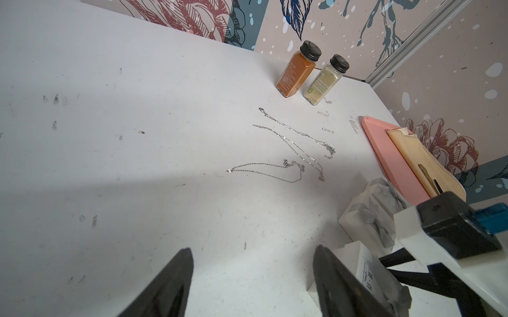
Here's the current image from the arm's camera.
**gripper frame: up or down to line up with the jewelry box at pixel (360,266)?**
Down

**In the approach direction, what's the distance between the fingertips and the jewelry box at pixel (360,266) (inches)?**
Approx. 2.5in

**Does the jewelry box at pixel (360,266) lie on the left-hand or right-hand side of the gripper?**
Right

